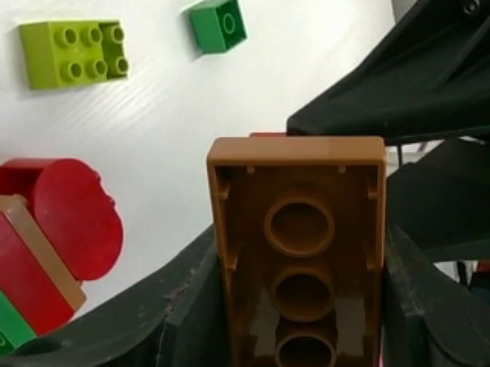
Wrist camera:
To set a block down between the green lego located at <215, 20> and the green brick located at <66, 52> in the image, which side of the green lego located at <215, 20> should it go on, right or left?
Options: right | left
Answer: left
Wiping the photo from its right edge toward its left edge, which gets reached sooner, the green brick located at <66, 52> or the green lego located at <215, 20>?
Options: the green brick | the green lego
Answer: the green lego
